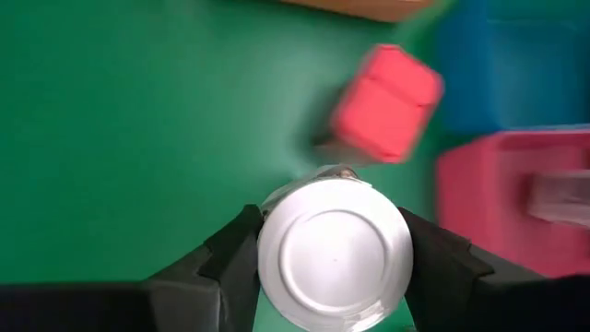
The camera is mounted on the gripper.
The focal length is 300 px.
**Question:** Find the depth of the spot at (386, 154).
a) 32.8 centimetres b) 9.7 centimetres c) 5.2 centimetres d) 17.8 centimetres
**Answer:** d

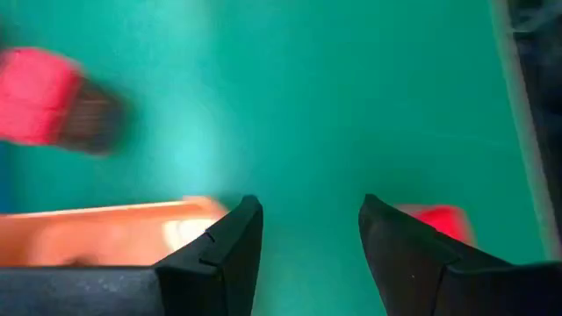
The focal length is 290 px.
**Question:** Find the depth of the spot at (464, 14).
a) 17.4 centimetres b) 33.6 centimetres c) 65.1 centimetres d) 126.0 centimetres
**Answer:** b

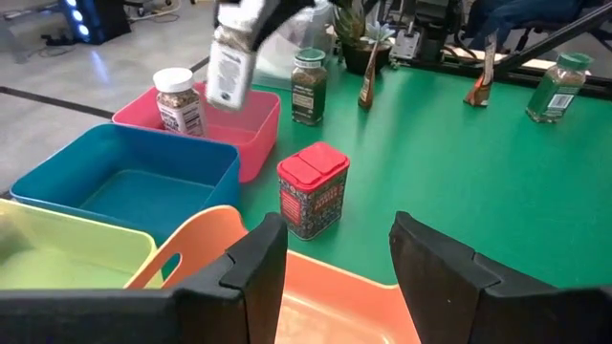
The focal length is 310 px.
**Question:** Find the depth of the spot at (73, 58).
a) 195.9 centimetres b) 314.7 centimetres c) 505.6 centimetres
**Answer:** b

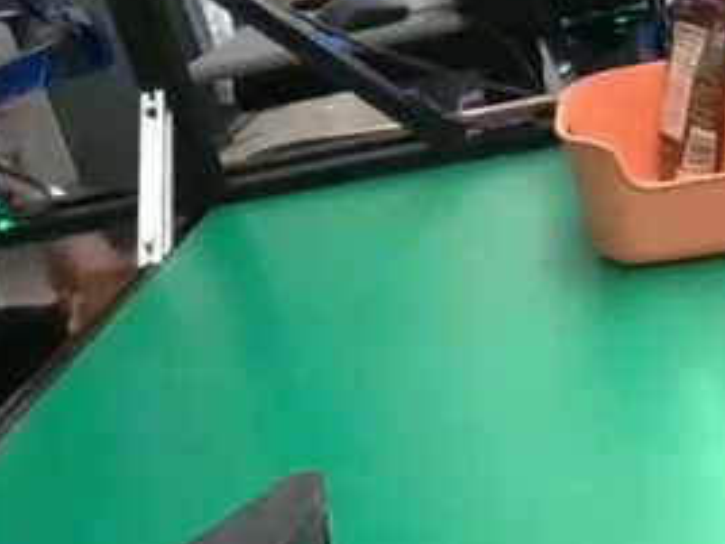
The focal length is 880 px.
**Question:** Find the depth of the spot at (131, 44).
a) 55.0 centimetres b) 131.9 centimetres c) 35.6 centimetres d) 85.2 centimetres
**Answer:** d

